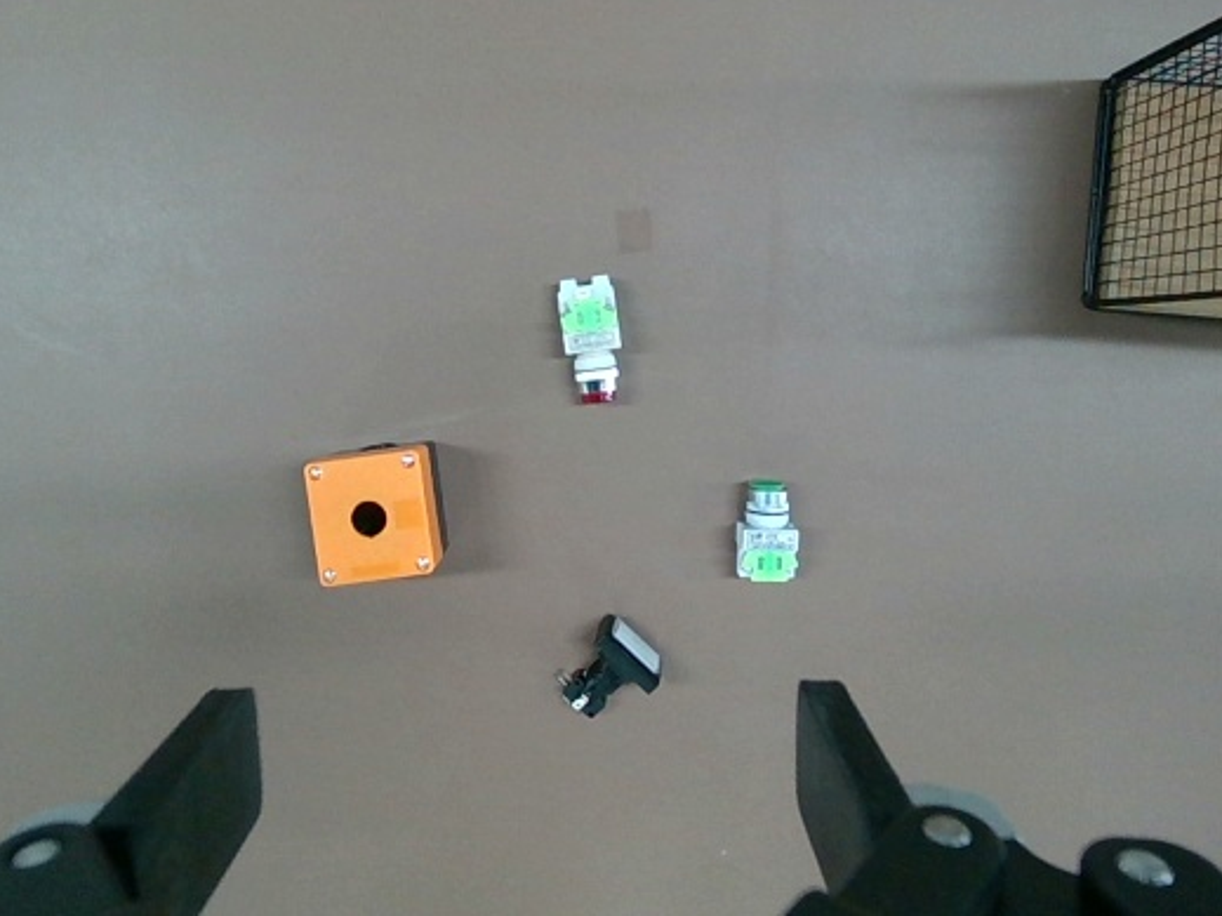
Measured across, the orange box at (373, 498) comes to 7.8 cm.
